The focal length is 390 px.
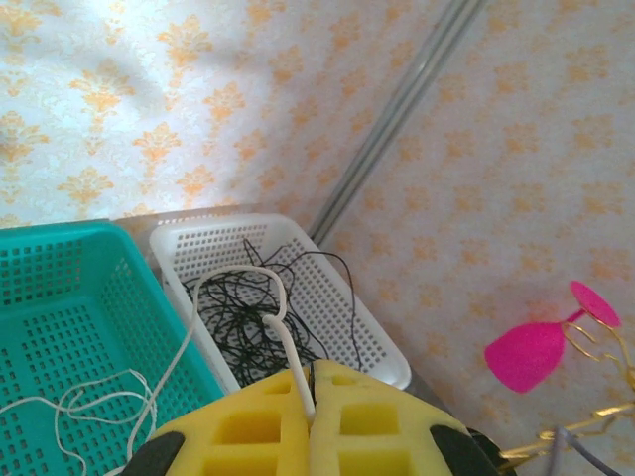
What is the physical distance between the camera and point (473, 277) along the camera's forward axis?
68.1 centimetres

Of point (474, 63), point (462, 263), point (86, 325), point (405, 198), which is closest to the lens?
point (86, 325)

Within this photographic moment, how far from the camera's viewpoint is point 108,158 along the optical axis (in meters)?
0.439

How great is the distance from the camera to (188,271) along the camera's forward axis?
600mm

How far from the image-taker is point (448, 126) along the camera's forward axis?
26.24 inches

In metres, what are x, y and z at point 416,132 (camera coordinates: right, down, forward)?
(0.188, -0.193, 0.706)

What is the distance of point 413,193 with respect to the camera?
0.731 meters

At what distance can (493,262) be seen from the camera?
655mm

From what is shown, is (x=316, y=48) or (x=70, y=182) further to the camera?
(x=316, y=48)

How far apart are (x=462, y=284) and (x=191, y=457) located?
703mm

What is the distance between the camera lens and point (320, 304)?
64.0 cm

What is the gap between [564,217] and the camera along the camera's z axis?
57.7 cm

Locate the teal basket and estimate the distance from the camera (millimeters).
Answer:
[60,297], 491 millimeters

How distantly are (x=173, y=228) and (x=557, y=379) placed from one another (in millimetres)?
634

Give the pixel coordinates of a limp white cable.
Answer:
(295, 363)

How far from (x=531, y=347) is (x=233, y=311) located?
0.438 meters

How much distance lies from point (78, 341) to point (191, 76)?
342mm

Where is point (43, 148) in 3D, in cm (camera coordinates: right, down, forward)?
(-26.9, -9.0, 38.5)

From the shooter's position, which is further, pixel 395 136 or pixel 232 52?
pixel 395 136
